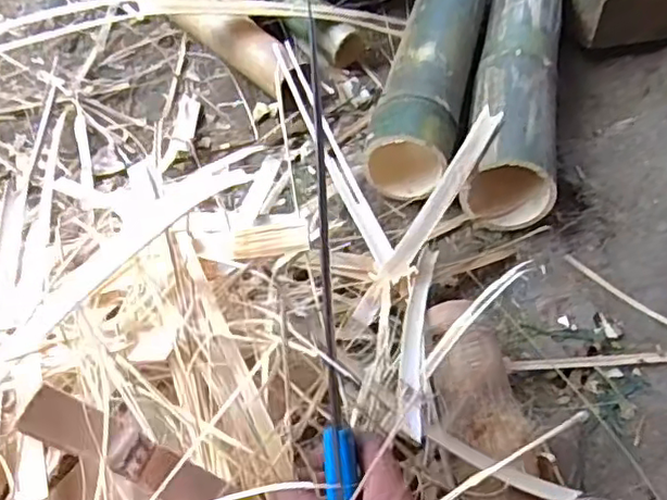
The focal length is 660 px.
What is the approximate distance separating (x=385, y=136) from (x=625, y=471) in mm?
479

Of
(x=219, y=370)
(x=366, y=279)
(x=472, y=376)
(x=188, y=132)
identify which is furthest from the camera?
(x=188, y=132)

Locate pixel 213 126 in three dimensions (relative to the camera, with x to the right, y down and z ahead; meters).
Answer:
(-0.178, -0.180, 0.998)

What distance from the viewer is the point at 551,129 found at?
34.96 inches

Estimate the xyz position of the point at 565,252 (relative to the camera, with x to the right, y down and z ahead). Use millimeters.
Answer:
(318, 6, 917)

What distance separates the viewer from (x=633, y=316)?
87.0 cm

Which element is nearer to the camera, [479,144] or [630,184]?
[479,144]

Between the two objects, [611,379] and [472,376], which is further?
[611,379]

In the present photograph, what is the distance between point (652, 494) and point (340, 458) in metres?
0.492

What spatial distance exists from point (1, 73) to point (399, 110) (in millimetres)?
596

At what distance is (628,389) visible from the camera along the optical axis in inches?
31.19

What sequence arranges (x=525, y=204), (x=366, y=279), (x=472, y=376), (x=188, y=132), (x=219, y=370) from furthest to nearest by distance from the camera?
(x=188, y=132), (x=525, y=204), (x=366, y=279), (x=472, y=376), (x=219, y=370)

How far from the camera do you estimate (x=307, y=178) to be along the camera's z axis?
3.117 ft

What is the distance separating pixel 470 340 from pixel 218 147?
49.1 cm

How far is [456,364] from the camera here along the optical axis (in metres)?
0.683

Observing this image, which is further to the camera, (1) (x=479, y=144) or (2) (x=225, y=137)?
(2) (x=225, y=137)

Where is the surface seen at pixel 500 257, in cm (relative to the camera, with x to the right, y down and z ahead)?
(21.8, 1.1, 87.3)

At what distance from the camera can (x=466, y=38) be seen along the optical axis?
3.404ft

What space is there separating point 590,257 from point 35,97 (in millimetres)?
828

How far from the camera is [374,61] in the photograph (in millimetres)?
1141

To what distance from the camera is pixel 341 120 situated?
40.22 inches

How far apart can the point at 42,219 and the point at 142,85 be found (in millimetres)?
369

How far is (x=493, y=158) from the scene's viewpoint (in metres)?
0.828
